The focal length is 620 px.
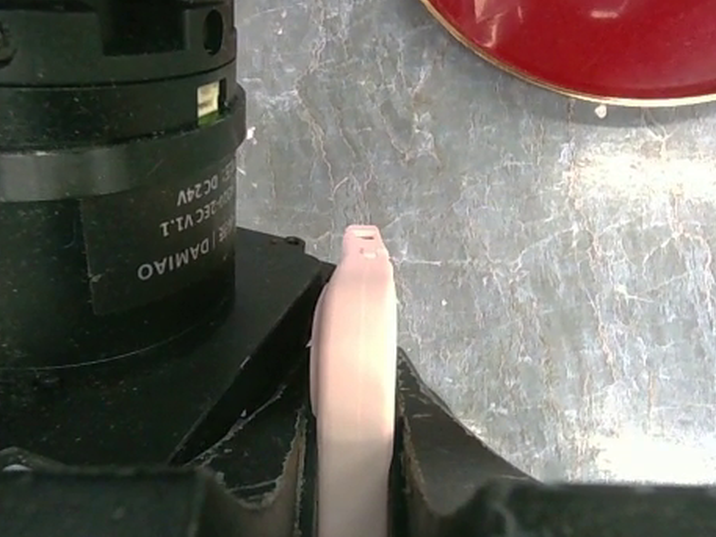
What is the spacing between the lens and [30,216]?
78 mm

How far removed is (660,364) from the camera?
0.328 metres

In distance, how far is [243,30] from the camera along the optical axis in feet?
1.248

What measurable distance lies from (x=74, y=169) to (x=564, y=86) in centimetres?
29.6

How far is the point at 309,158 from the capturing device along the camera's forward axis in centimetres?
37.1

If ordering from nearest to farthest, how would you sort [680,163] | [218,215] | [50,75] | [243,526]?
[243,526], [50,75], [218,215], [680,163]

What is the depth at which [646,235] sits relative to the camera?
330 mm

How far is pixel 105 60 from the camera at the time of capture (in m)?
0.075

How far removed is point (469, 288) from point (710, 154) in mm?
147

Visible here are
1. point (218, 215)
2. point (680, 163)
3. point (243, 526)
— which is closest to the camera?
point (243, 526)

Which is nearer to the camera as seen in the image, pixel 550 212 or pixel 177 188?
pixel 177 188

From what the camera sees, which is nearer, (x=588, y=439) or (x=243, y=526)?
(x=243, y=526)

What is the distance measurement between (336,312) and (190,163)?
0.101 ft

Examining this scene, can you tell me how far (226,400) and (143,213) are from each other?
0.032m

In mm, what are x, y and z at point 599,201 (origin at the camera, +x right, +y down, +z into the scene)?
(132, -37, 335)

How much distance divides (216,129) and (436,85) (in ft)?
0.931

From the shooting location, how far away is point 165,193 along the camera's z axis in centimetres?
8.7

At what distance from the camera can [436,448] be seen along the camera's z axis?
3.28 inches

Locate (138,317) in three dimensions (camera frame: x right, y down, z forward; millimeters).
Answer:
(-33, 7, 94)

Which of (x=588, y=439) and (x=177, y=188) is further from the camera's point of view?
(x=588, y=439)

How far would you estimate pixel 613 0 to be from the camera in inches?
12.96

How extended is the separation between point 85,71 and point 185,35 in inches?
0.59

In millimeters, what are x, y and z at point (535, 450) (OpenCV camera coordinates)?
(99, 102, 341)
